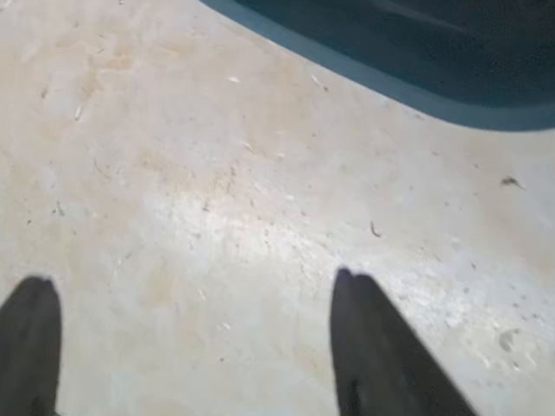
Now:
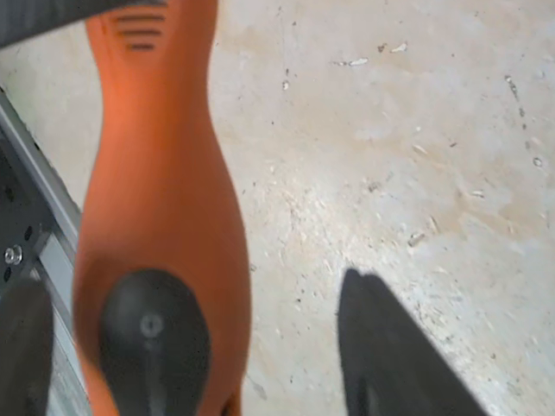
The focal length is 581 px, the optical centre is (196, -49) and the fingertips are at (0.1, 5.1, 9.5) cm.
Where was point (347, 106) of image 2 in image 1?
[11, 42]
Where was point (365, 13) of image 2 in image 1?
out of view
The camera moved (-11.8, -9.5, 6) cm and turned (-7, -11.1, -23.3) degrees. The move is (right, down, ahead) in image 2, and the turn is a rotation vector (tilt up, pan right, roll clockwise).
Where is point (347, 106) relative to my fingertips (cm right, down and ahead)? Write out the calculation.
In image 1: (11, 42)
Lens distortion: small
With the camera's turn undone = (11, 42) rotated by (7, 11.1, 23.3) degrees = (121, -85)
Parallax in x = 121 - 347 = -226 px
Pixels from centre = 121 - 196 = -75 px
Depth = (focal length · move right - pixels from centre · move ahead) / parallax = (581 · (-11.8) - (-75) · 6) / (-226) = (-6855.8 - (-450)) / (-226) = -6405.8 / (-226) = 28.3 cm
Right of the camera ≈ 7.4 cm
Down from the camera ≈ 7.1 cm
From the fingertips = (right, down, depth) - fingertips = (7.4, 7.1, 28.3) - (0.1, 5.1, 9.5) = (7.3, 2.0, 18.8) cm
Between the fingers? no
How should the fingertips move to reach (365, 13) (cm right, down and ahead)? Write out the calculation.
In image 1: out of view, so can't triangulate
Estimated depth ≈ 28.9 cm
Right of the camera ≈ 8.4 cm
Down from the camera ≈ 2.9 cm
From the fingertips = (right, down, depth) - fingertips = (8.4, 2.9, 28.9) - (0.1, 5.1, 9.5) = (8.3, -2.2, 19.4) cm
Between the fingers? no
